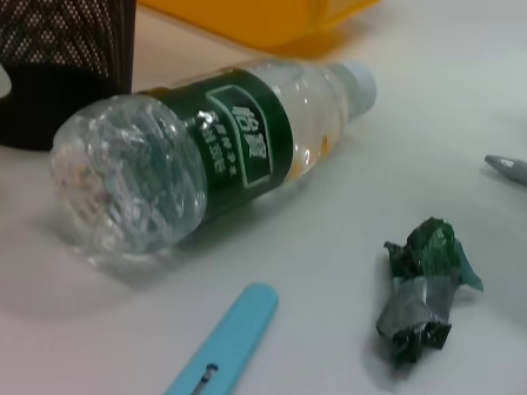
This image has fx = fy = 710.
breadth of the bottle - 5 centimeters
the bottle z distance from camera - 25 centimeters
